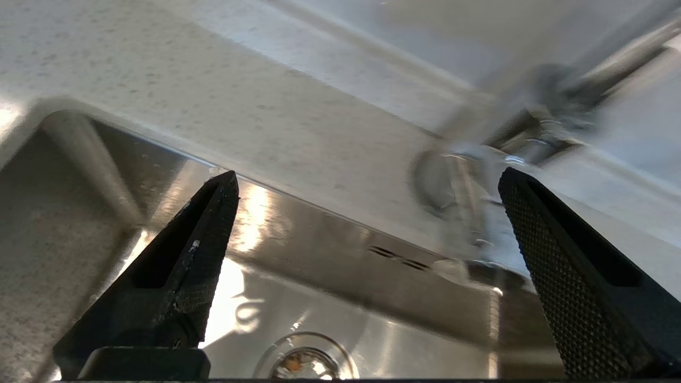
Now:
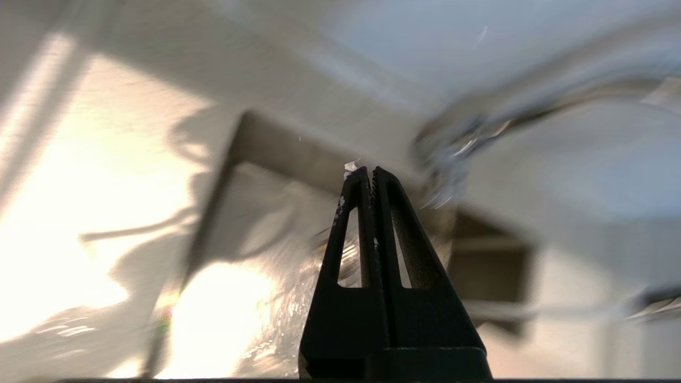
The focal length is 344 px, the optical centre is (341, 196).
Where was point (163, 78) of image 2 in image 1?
out of view
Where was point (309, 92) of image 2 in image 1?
[190, 71]
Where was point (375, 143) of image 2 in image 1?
[326, 166]
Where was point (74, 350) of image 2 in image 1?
out of view
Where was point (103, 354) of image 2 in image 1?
out of view
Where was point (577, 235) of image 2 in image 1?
out of view
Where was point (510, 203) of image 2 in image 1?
hidden
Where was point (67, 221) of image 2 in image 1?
out of view
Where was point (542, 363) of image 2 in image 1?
out of view
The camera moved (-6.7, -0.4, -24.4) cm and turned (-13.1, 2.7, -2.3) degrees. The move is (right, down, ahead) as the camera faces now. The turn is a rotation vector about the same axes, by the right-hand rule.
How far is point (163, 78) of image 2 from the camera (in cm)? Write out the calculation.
Match in image 1: out of view, so can't triangulate
Depth ≈ 36.6 cm
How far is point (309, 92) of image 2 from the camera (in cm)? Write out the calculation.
Match in image 1: (190, 71)
Lens distortion: small
With the camera's turn undone = (190, 71) rotated by (13.1, -2.7, 2.3) degrees = (157, -40)
Parallax in x = 157 - 309 = -152 px
Pixels from centre = 157 - 341 = -184 px
Depth = (focal length * move right - pixels from centre * move ahead) / parallax = (344 * (-6.7) - (-184) * (-24.4)) / (-152) = (-2304.8 - 4489.6) / (-152) = -6794.4 / (-152) = 44.7 cm
